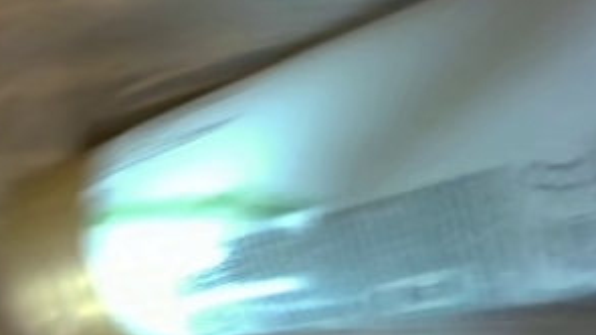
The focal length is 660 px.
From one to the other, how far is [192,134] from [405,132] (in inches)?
1.88

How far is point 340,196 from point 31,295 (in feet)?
0.362

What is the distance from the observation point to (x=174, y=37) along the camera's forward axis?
152 mm

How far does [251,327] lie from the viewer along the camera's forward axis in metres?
0.171

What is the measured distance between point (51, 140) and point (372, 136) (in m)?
0.086

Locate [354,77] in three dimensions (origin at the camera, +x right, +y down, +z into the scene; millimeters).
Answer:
(11, -18, 142)

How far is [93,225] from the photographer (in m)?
0.173

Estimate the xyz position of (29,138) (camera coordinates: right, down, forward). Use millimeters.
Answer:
(-73, -8, 170)

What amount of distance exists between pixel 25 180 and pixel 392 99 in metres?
0.104

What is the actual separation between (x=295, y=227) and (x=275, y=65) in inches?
1.43

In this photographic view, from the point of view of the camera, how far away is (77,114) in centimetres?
16.4

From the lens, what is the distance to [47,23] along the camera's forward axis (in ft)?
0.512

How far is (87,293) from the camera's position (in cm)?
18.7

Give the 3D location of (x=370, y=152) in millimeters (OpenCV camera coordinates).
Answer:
(14, -3, 142)

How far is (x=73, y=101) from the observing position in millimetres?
163

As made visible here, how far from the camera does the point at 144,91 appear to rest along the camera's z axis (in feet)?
0.521

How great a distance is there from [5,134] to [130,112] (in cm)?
4.0

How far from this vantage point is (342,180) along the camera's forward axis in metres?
0.144
